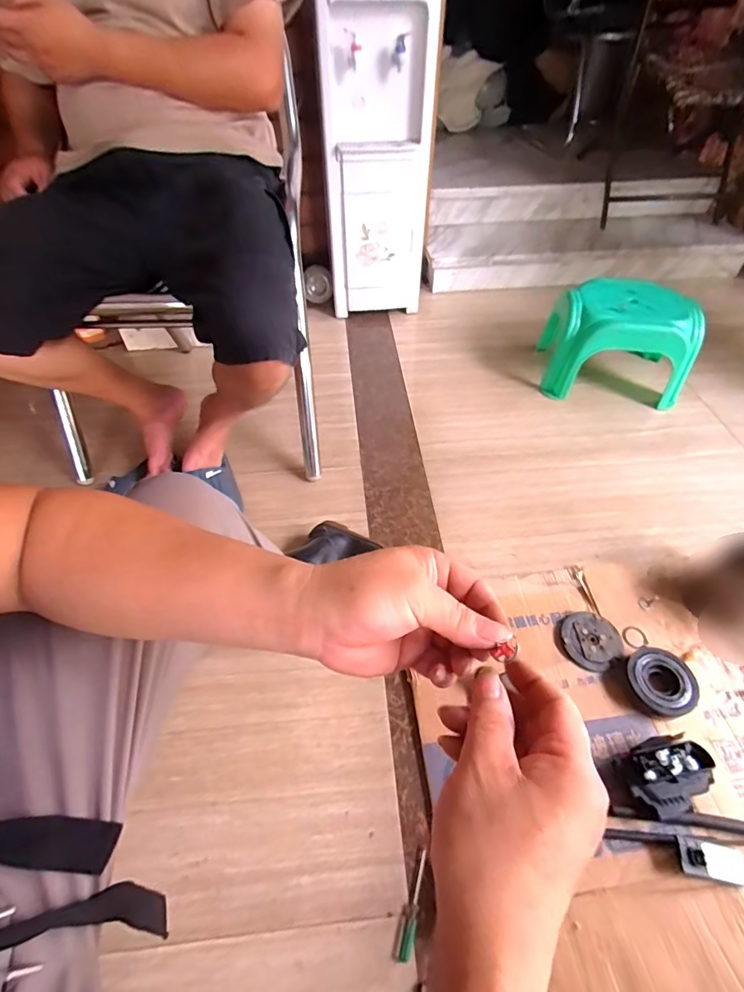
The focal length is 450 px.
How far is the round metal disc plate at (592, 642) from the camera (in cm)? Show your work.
Opposite edges: (555, 642), (623, 642)
Real size ~ 11.8 cm
Size in pixels = 623 - 555 = 68 px
Depth = focal length * real size / size in pixels = 450 * 11.8 / 68 = 78.1 cm
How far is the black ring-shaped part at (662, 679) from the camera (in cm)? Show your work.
Opposite edges: (627, 683), (697, 683)
Real size ~ 11.3 cm
Size in pixels = 697 - 627 = 70 px
Depth = focal length * real size / size in pixels = 450 * 11.3 / 70 = 72.6 cm
